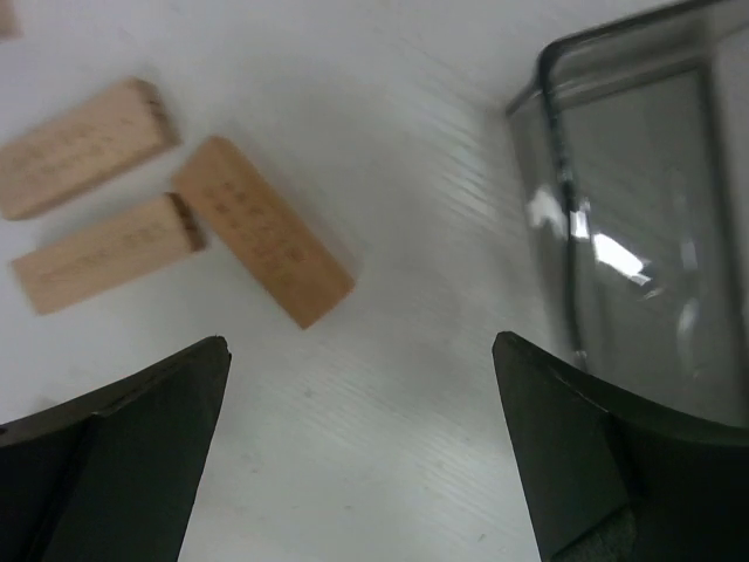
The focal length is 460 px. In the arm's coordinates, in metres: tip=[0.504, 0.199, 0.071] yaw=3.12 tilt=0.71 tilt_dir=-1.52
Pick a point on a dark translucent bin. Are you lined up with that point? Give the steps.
Dark translucent bin: pixel (632, 211)
Going straight down, the gripper lands at: (371, 315)
Gap right in the image ≈ 0.098 m
Gap up in the image ≈ 0.041 m
Image right, in the arm's axes = (cos(yaw), sin(yaw)) = (cos(3.12), sin(3.12)) = (-1.000, 0.022)
Image up, in the arm's axes = (-sin(yaw), cos(yaw)) = (-0.022, -1.000)
Move = gap right × image right + gap up × image up = 0.098 × (-1.000, 0.022) + 0.041 × (-0.022, -1.000) = (-0.099, -0.039) m
New position = tip + move = (0.504, 0.199) + (-0.099, -0.039) = (0.405, 0.160) m
Length of the move = √((-0.099)² + (-0.039)²) = 0.106 m
Lined up (within 0.02 m)? 0.106 ≥ 0.02, so no
